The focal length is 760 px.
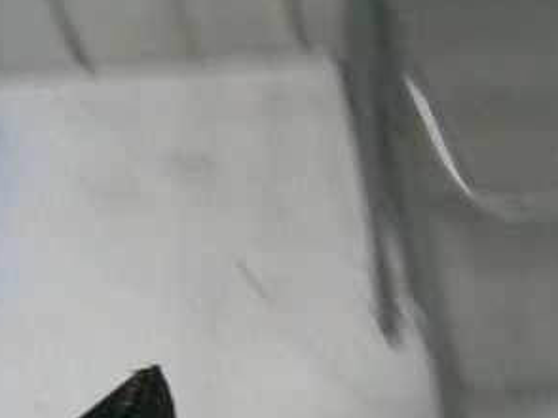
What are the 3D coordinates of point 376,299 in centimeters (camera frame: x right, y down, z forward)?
(6.2, 5.7, 47.2)

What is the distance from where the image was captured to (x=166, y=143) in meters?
0.611

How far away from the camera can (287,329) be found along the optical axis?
46.2 cm

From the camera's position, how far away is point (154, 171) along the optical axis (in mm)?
587

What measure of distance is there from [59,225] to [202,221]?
9.9cm

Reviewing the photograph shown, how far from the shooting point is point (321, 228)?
0.525 m

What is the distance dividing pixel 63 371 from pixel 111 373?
1.10 inches

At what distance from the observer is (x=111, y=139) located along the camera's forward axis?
0.620 meters

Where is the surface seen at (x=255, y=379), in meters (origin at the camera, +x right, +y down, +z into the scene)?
(-0.013, 0.097, 0.438)

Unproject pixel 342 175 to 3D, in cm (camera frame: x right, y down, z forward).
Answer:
(4.8, -2.5, 56.5)

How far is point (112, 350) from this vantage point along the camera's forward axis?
46.5 cm

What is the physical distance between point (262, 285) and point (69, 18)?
24.4 cm

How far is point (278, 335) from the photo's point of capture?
18.09 inches

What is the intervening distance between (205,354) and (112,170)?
0.196 meters

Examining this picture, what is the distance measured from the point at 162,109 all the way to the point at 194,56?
7.0 cm

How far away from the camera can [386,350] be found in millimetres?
443

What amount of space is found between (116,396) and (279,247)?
422 millimetres

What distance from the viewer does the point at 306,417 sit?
415 mm
